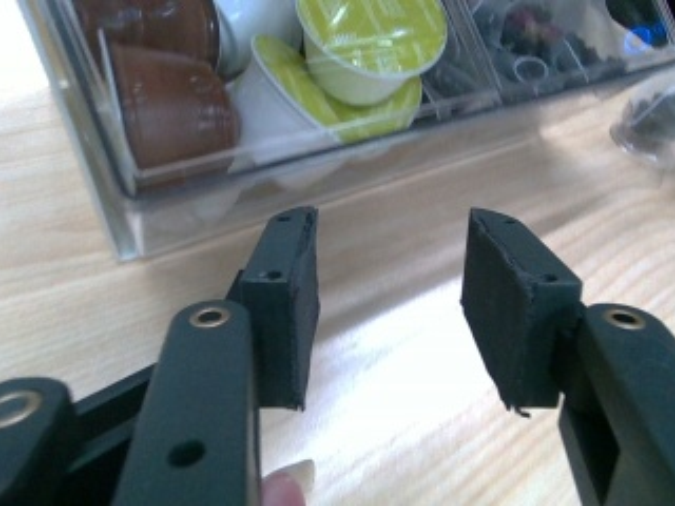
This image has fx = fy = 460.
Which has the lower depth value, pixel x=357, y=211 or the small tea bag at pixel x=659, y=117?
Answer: Pixel x=357, y=211.
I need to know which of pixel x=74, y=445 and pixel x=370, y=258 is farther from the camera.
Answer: Pixel x=370, y=258.
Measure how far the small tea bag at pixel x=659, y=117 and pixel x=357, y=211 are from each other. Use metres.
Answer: 0.210 m.
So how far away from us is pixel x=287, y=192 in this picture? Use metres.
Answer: 0.200 m.
